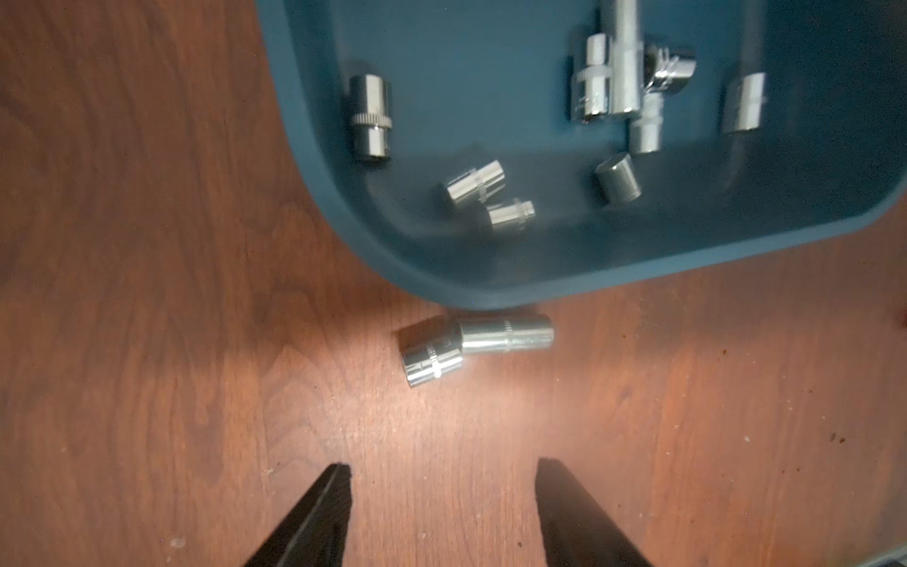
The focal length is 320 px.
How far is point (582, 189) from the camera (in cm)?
16.1
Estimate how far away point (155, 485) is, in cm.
13.3
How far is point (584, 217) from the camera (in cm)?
16.3
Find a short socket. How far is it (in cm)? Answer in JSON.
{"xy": [370, 89], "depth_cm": 11.7}
